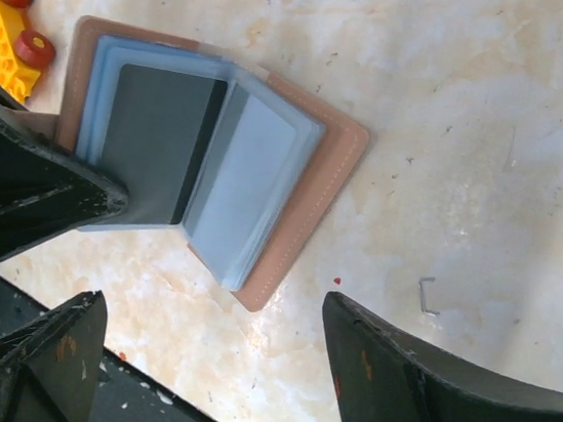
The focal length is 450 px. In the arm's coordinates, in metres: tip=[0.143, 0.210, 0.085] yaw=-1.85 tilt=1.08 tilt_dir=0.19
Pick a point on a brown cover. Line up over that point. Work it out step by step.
Brown cover: at (342, 146)
Going straight down, the gripper lands at: (316, 288)
Offset right in the image: about 0.018 m
Offset up in the image: about 0.061 m
Image right, in the arm's axes = (cos(yaw), sin(yaw)) = (cos(-1.85), sin(-1.85)) = (-0.276, -0.961)
Image up, in the arm's axes = (-sin(yaw), cos(yaw)) = (0.961, -0.276)
Move = offset right * image right + offset up * image up = 0.018 * (-0.276, -0.961) + 0.061 * (0.961, -0.276) = (0.054, -0.034) m
Target = tip + move = (0.143, 0.210) + (0.054, -0.034) = (0.197, 0.176) m
Length of the move = sqrt(0.054^2 + (-0.034)^2) = 0.064 m
Lined up already (within 0.02 m)? 0.064 >= 0.02, so no
